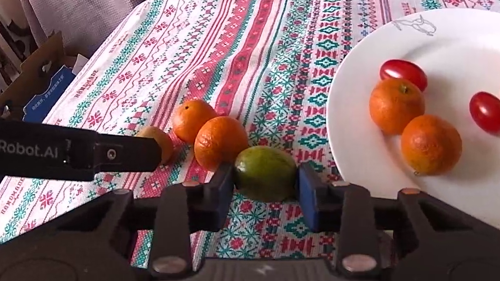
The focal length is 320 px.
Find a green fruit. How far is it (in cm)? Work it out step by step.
Pixel: (264, 171)
Edges: (262, 201), (268, 146)
Span in pixels = √((268 - 262)² + (201 - 146)²) = 55 px
Actual span ≈ 2.6 cm
Distance = focal length · actual span / span in pixels = 320 · 2.6 / 55 = 15.1 cm
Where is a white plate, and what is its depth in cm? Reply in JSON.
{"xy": [476, 53], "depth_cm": 19.4}
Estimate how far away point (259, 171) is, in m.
0.138
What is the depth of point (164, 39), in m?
0.331
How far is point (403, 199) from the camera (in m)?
0.082
